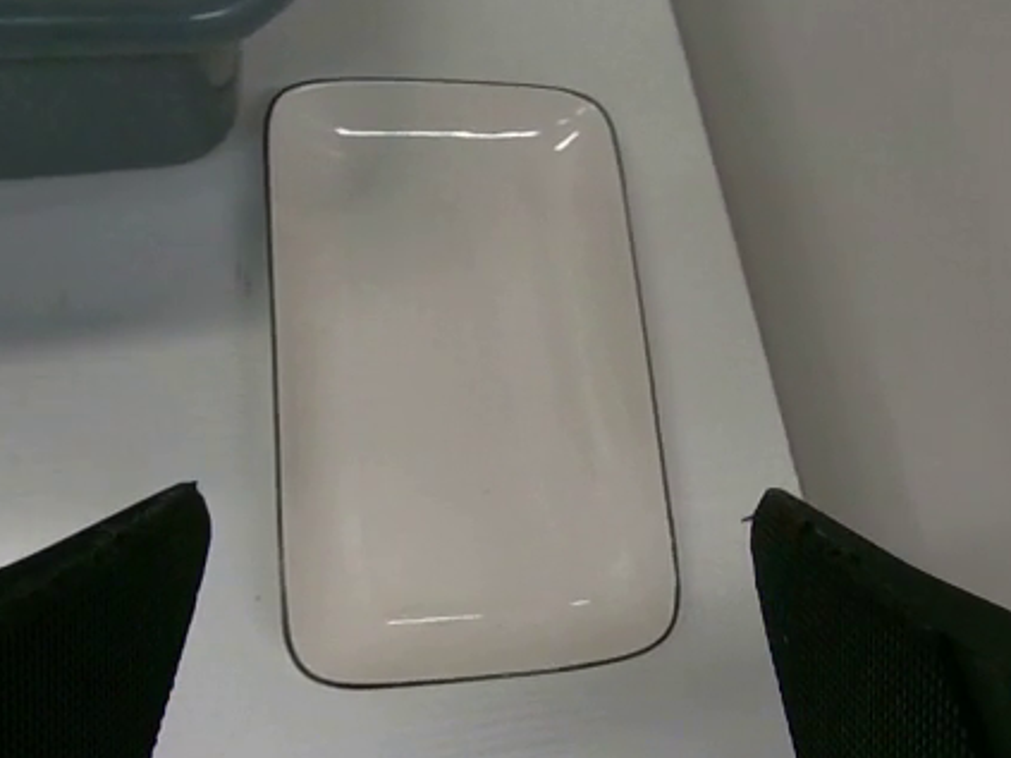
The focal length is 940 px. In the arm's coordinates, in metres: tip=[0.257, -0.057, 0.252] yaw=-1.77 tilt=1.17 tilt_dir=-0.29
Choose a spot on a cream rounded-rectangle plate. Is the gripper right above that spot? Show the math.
Cream rounded-rectangle plate: pixel (479, 527)
Spot straight below the gripper: (386, 603)
Gap right in the picture ≈ 0.036 m
Gap up in the picture ≈ 0.032 m
Picture right, in the arm's axes = (cos(yaw), sin(yaw)) = (cos(-1.77), sin(-1.77)) = (-0.198, -0.980)
Picture up, in the arm's axes = (-sin(yaw), cos(yaw)) = (0.980, -0.198)
Move = gap right × picture right + gap up × picture up = 0.036 × (-0.198, -0.980) + 0.032 × (0.980, -0.198) = (0.024, -0.042) m
Goal = tip + move = (0.257, -0.057) + (0.024, -0.042) = (0.281, -0.099) m
Distance to move = √(0.024² + (-0.042)²) = 0.048 m
Lined up (within 0.02 m)? 0.048 ≥ 0.02, so no
